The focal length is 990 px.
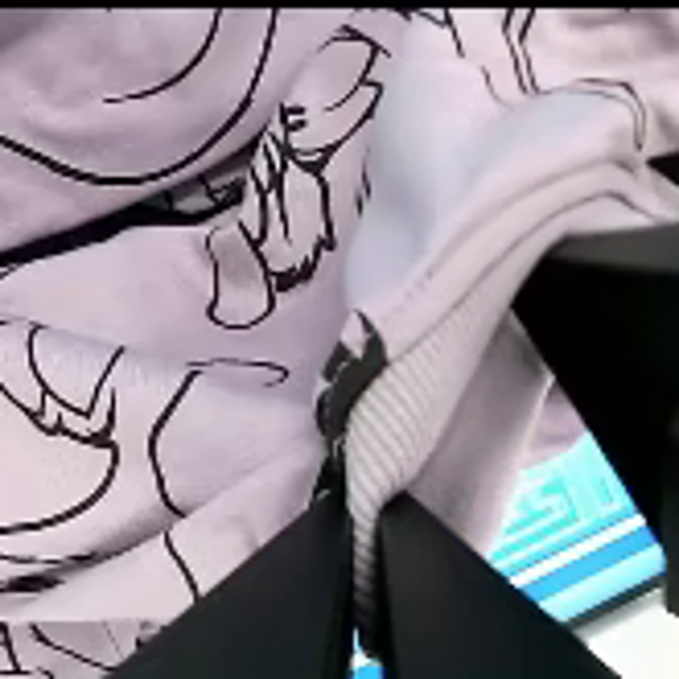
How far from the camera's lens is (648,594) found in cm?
38.2

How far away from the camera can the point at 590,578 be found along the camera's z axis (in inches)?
14.93

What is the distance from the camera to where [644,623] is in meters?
0.382

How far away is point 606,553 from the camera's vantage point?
37.9cm

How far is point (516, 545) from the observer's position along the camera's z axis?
1.233 feet

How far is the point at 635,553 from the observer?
38.0 cm

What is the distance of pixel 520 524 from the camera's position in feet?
1.231

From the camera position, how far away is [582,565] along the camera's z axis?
1.242ft
